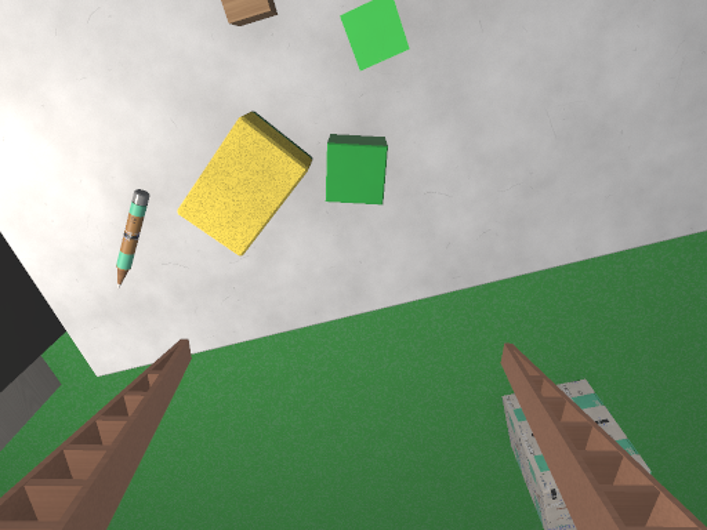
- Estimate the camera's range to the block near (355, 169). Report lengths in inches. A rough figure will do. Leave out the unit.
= 13
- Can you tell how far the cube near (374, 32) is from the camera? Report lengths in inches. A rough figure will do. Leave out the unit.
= 11
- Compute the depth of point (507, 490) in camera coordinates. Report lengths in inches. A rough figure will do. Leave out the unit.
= 67
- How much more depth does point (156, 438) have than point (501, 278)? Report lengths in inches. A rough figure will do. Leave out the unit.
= 48
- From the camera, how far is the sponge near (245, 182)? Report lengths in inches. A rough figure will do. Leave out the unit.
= 13
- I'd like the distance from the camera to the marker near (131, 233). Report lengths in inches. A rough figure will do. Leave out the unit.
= 15
